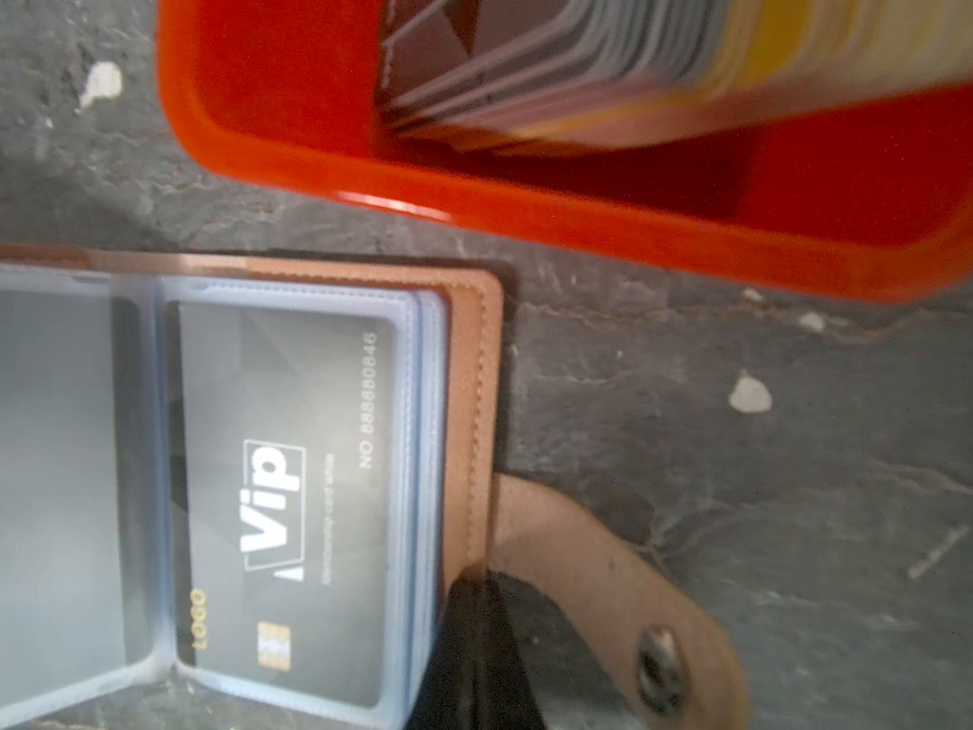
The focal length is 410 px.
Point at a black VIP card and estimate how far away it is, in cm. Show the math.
Location: (278, 381)
Opposite edges: (266, 683), (281, 310)
Size in pixels = sqrt((281 - 266)^2 + (683 - 310)^2) = 373 px
Actual size ≈ 8.6 cm
Distance = focal length * actual size / size in pixels = 410 * 8.6 / 373 = 9.5 cm
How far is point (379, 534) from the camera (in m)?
0.09
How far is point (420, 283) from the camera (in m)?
0.09
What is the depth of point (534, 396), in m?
0.09
